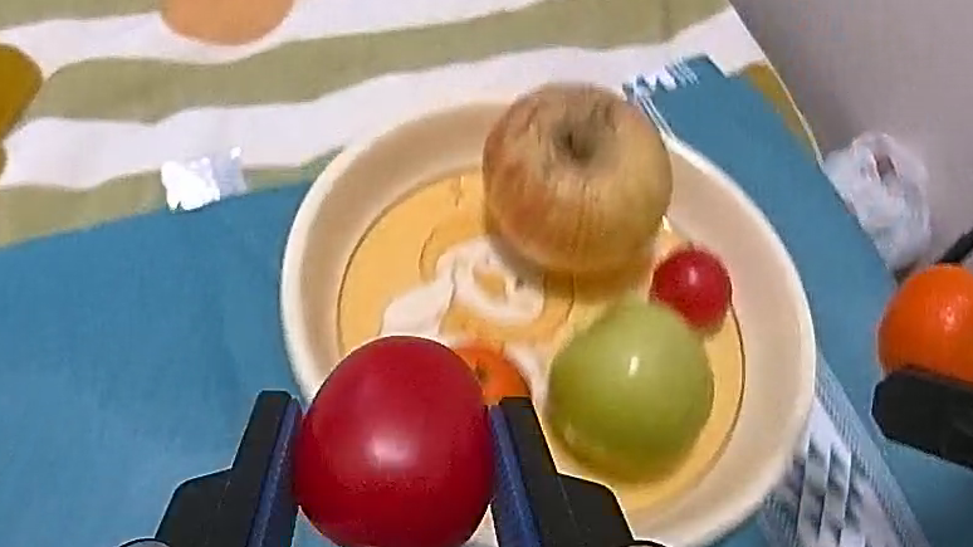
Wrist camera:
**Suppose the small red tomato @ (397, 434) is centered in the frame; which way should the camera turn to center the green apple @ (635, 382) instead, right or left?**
right

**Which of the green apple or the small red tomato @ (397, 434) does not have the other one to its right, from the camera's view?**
the green apple

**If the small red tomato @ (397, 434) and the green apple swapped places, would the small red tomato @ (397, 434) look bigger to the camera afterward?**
no

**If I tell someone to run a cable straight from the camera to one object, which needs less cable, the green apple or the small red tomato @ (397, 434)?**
the small red tomato

